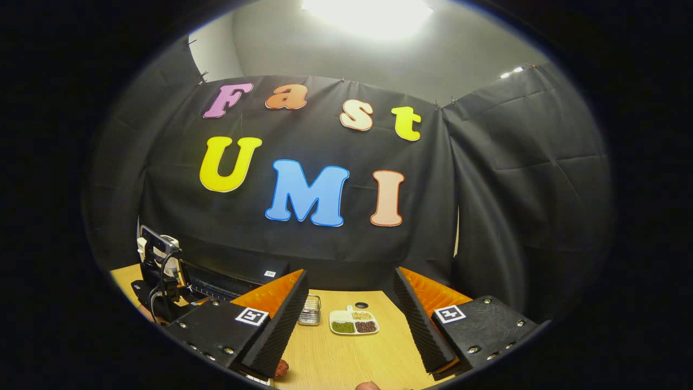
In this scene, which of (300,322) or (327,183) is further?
(327,183)

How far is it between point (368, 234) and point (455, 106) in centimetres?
111.6

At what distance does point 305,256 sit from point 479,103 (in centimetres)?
136.7

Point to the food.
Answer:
(281, 367)

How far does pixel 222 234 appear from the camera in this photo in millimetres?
620

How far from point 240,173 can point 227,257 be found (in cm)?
42.2

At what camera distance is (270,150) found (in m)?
0.714

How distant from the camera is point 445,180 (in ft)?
2.717

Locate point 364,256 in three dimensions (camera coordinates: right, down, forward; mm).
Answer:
(80, 311, 728)

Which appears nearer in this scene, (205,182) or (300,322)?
(300,322)

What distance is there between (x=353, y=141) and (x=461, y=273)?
0.921 m

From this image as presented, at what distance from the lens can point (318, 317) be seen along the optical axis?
403 millimetres

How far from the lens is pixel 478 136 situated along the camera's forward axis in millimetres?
704

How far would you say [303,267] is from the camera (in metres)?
0.674

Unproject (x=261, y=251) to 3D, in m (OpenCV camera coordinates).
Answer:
(-0.364, 0.271, 0.650)

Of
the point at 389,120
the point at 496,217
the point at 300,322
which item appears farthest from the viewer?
the point at 389,120

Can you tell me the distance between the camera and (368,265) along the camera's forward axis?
0.725 meters

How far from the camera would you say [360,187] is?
77.0 cm
